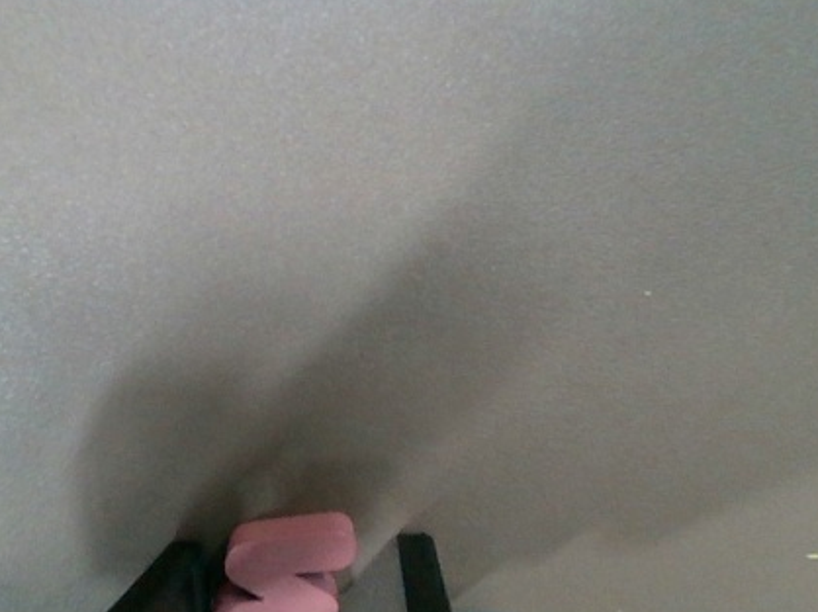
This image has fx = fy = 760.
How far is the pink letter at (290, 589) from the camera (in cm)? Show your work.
Physical size ≈ 2.3 cm
Opposite edges: (225, 569), (337, 604)
Size in the image = sqrt((337 - 225)^2 + (604 - 569)^2) = 117 px
Depth = focal length * physical size / size in the image = 760 * 2.3 / 117 = 14.9 cm
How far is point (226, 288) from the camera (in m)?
0.139
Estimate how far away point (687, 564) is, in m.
0.160
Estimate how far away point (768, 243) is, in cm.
14.2
